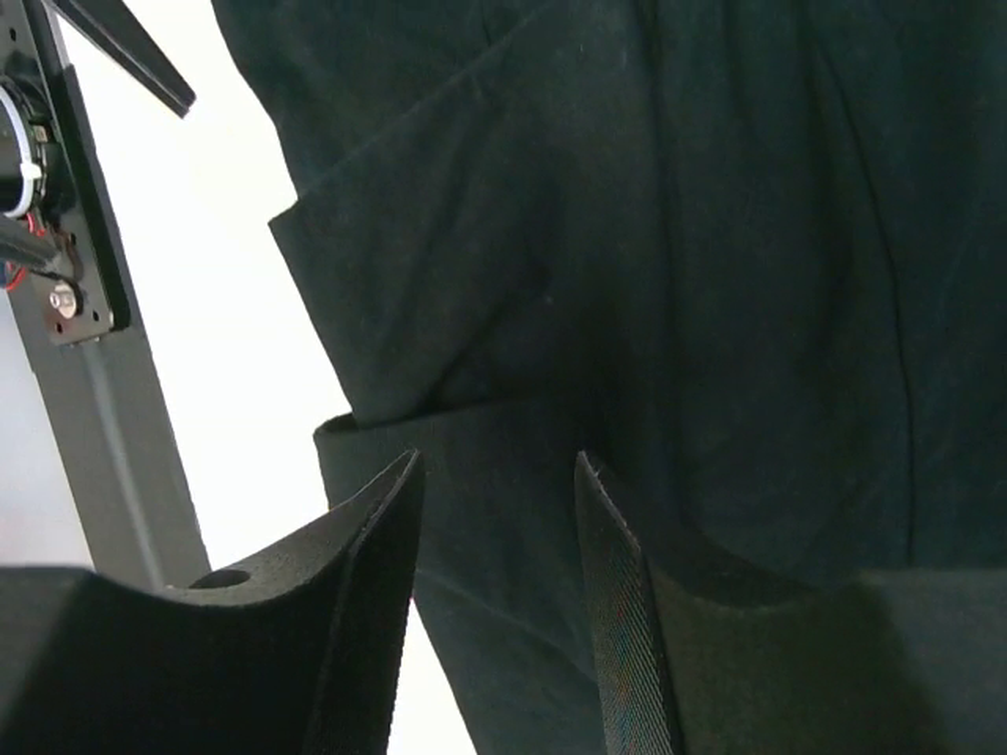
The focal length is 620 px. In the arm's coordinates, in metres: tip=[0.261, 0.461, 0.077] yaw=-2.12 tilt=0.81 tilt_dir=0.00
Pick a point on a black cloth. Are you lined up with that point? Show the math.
Black cloth: at (686, 239)
Spot straight below the gripper: (558, 428)
Gap right in the image: about 0.031 m
Gap up in the image: about 0.053 m
Image right, in the arm's axes = (cos(yaw), sin(yaw)) = (cos(-2.12), sin(-2.12)) = (-0.522, -0.853)
Image up, in the arm's axes = (-sin(yaw), cos(yaw)) = (0.853, -0.522)
Move = gap right * image right + gap up * image up = 0.031 * (-0.522, -0.853) + 0.053 * (0.853, -0.522) = (0.029, -0.054) m
New position = tip + move = (0.261, 0.461) + (0.029, -0.054) = (0.290, 0.407) m
Distance to move = sqrt(0.029^2 + (-0.054)^2) = 0.061 m
Lined up (within 0.02 m)? 0.061 >= 0.02, so no
